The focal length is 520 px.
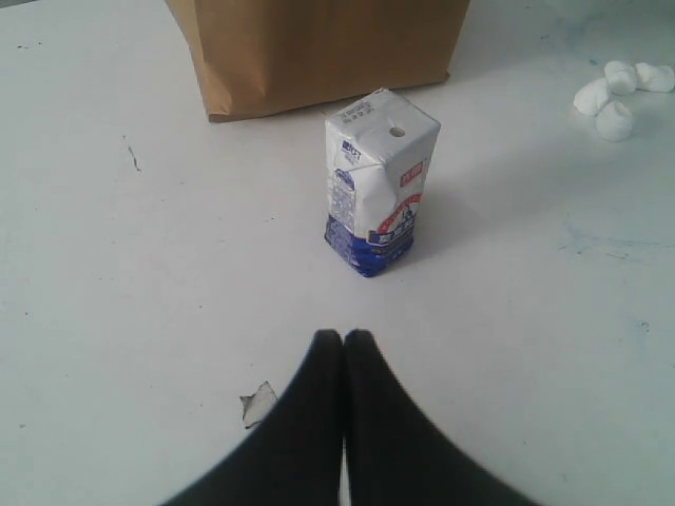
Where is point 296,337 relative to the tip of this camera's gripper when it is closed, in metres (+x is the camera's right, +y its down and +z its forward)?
(-0.024, 0.029, 0.173)

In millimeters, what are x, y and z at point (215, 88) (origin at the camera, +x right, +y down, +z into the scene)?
(-86, -101, 372)

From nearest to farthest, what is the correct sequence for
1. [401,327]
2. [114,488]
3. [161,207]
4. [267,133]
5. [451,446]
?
[451,446] → [114,488] → [401,327] → [161,207] → [267,133]

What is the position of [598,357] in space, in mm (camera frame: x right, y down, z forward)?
(144, 70, 288)

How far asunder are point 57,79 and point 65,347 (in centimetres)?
25.4

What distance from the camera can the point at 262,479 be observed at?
64 millimetres

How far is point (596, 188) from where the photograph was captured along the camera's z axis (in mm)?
368

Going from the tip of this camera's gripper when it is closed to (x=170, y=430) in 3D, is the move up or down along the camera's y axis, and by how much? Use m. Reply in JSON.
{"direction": "down", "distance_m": 0.068}

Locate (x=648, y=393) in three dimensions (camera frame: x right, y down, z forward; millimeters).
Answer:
(164, 86, 276)

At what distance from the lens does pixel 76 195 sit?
356 mm

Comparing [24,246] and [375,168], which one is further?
[24,246]

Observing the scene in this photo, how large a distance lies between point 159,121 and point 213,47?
3.46 inches

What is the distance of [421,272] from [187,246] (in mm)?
149

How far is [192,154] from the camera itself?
38.3cm

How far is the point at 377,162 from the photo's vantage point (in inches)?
9.64

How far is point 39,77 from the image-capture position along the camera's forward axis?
436mm

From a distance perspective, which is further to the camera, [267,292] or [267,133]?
[267,133]

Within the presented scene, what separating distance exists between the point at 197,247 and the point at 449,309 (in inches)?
6.34

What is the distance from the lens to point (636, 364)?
0.29 meters

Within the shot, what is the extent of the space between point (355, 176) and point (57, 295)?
0.19 metres

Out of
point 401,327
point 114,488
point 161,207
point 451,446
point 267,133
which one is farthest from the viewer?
point 267,133

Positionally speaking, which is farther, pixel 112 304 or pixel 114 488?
pixel 112 304

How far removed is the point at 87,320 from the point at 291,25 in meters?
0.22

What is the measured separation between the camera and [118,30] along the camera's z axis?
0.48 metres

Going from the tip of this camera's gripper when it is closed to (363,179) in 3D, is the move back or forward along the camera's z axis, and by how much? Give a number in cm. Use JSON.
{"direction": "forward", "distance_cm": 13.8}

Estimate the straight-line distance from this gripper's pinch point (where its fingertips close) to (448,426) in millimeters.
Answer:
168

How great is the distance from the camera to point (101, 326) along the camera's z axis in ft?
0.97
